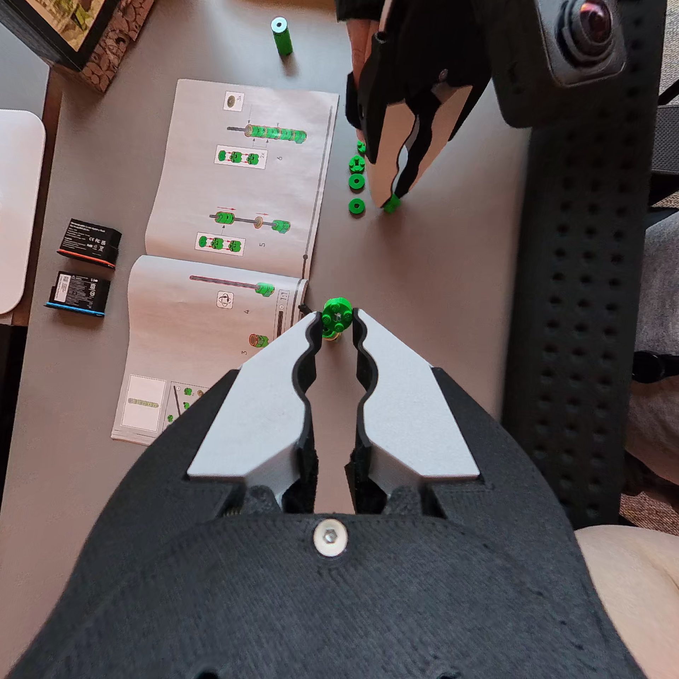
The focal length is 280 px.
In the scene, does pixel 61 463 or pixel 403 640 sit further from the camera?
pixel 61 463

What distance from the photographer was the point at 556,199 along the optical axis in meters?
0.253

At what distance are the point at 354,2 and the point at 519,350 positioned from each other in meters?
0.268

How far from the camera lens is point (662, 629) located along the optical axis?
156 millimetres

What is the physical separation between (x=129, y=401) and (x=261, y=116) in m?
0.328

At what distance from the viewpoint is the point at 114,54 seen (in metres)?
0.302

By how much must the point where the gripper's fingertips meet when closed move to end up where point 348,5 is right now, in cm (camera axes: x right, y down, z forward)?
(0.5, -16.9, 0.4)

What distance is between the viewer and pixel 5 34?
0.322 metres

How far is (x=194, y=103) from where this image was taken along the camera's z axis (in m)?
0.303

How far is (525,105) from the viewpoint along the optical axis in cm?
11.5

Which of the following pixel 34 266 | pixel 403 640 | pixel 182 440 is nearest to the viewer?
pixel 403 640

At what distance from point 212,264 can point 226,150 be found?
4.84 inches

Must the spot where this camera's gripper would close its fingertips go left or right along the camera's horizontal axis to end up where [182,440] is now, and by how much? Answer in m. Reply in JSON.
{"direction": "left", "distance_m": 0.039}

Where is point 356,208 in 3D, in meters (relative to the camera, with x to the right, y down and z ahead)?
(0.017, -0.132, 0.287)

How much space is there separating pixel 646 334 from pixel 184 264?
0.468 metres

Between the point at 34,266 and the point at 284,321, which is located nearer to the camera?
the point at 284,321

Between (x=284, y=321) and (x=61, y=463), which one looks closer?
(x=284, y=321)

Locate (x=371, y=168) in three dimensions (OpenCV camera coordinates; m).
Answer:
(0.026, -0.135, 0.225)

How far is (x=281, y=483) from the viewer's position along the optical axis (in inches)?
2.82

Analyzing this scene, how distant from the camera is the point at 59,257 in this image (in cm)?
30.9

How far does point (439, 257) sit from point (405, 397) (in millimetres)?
232

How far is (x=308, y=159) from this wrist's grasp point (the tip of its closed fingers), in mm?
222

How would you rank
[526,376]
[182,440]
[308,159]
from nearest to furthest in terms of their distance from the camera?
1. [182,440]
2. [526,376]
3. [308,159]

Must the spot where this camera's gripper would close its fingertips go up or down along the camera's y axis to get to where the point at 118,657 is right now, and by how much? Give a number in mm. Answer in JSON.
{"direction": "down", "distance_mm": 57}

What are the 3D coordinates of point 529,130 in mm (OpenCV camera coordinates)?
(185, -203, 277)

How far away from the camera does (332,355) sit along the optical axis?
28.4cm

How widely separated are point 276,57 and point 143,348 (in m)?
0.335
